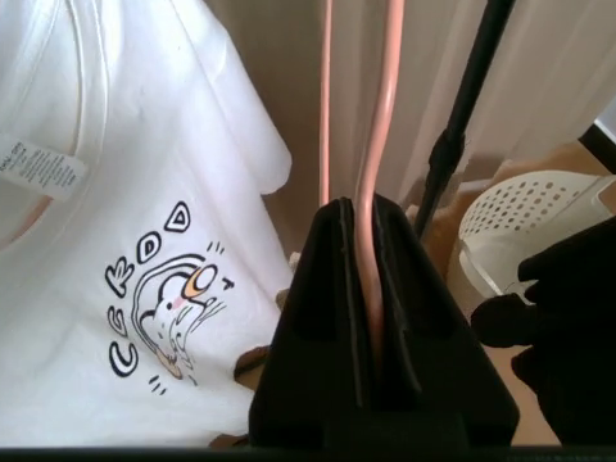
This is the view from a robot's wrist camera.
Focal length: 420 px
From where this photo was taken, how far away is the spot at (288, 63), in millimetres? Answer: 614
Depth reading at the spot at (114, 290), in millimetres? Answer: 366
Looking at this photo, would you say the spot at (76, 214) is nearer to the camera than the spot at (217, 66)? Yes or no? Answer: yes
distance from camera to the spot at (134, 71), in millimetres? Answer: 311
